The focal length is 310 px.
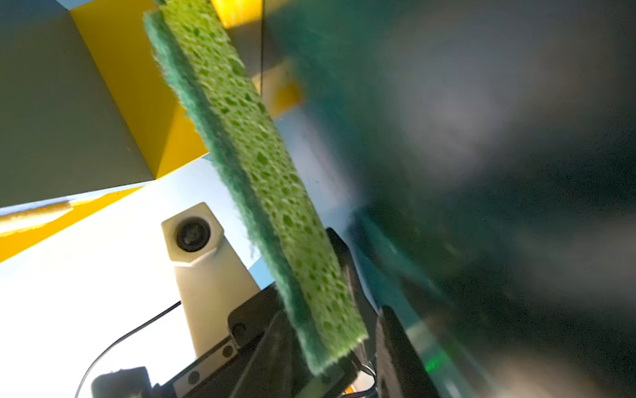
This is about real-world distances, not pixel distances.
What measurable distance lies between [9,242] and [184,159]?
0.611 ft

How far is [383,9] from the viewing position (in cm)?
3.3

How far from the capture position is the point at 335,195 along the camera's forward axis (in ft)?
0.428

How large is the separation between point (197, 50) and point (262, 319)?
0.136m

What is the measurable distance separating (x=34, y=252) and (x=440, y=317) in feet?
2.133

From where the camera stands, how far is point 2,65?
19.0cm

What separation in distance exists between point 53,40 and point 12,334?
1.679ft

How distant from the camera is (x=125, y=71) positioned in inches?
13.39

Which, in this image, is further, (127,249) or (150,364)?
(150,364)

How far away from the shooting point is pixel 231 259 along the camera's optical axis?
206mm

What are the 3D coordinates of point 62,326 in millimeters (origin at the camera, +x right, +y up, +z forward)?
(-433, -196, 584)

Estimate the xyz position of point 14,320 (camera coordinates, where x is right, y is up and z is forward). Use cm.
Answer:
(-48.7, -17.7, 55.4)

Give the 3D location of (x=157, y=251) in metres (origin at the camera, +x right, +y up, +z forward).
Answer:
(-0.285, -0.083, 0.585)

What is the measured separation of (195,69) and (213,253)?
13.3 centimetres

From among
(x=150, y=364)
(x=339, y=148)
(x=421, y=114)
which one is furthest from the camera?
(x=150, y=364)

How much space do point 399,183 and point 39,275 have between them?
67.4 cm

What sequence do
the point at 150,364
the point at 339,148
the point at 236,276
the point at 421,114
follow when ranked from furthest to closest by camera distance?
1. the point at 150,364
2. the point at 236,276
3. the point at 339,148
4. the point at 421,114

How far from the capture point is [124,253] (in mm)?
568

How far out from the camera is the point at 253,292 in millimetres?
195

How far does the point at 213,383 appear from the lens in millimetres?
177

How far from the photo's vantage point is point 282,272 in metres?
0.095

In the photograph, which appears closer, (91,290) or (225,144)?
(225,144)

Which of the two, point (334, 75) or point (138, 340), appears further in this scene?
point (138, 340)
